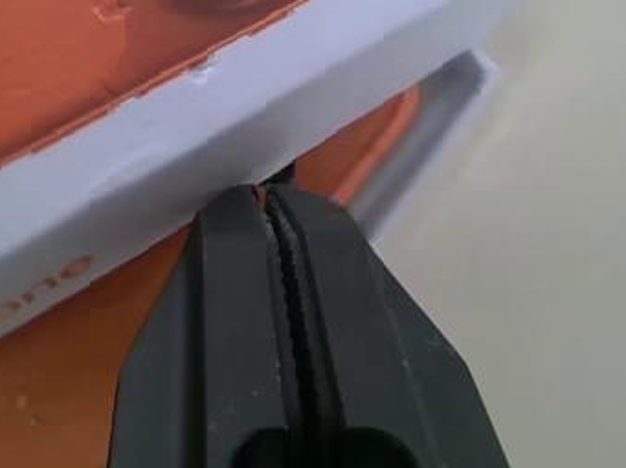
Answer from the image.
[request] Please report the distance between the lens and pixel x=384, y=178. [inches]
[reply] about 5.2 inches
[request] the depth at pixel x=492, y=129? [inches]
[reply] about 5.7 inches
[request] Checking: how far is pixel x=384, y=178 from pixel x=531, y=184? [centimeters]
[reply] about 3.1 centimeters
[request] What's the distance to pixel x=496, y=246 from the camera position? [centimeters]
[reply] about 14.3 centimeters
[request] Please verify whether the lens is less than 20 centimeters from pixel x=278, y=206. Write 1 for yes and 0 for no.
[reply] 1
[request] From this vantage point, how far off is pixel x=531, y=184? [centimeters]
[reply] about 14.6 centimeters
